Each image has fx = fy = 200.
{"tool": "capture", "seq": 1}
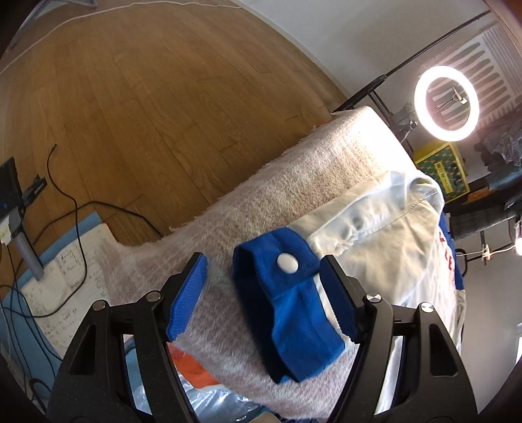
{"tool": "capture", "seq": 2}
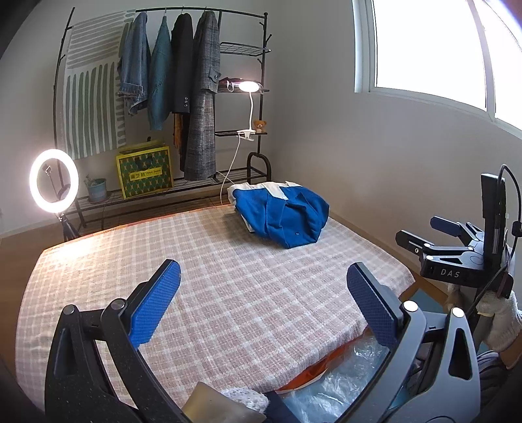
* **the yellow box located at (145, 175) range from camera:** 1072 millimeters.
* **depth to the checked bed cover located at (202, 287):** 453 millimeters.
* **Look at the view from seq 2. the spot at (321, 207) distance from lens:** 676 millimeters.
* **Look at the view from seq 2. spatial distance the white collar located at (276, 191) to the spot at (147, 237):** 485 millimeters.
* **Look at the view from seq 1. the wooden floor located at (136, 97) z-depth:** 423 millimeters.
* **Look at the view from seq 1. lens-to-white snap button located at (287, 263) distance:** 114 millimeters.
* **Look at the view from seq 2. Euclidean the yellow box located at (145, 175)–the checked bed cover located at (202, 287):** 917 millimeters.
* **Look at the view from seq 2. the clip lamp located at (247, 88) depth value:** 990 millimeters.
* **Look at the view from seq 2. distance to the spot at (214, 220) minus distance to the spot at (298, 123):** -906 millimeters.
